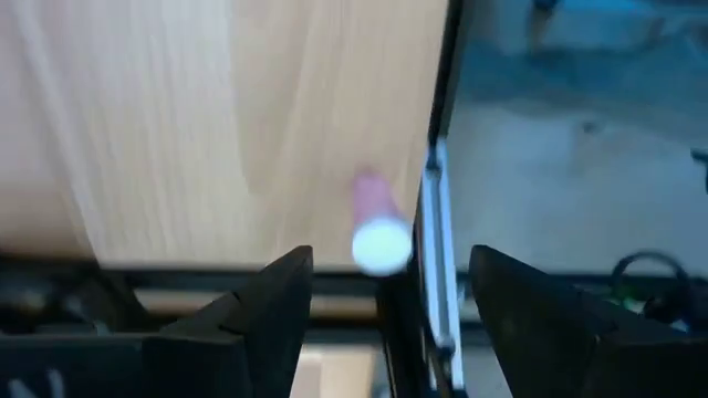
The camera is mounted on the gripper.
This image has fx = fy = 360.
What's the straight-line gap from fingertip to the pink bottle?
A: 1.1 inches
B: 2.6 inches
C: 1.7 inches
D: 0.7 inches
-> C
